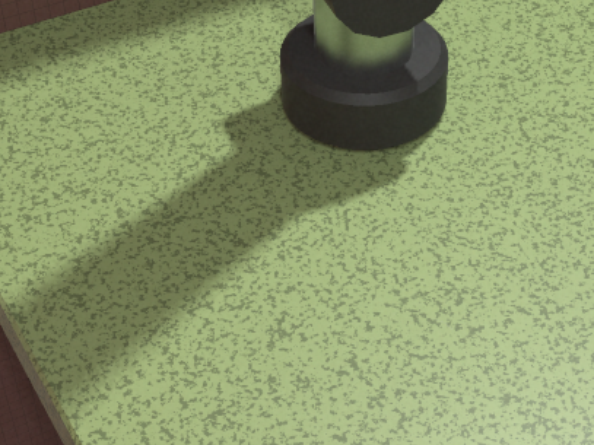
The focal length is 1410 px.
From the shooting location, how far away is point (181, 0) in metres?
0.783

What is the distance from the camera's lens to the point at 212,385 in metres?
0.581

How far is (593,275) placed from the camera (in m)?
0.619

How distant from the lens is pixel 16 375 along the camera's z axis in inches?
36.55

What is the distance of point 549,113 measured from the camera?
0.703 m

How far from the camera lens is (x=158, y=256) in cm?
63.7
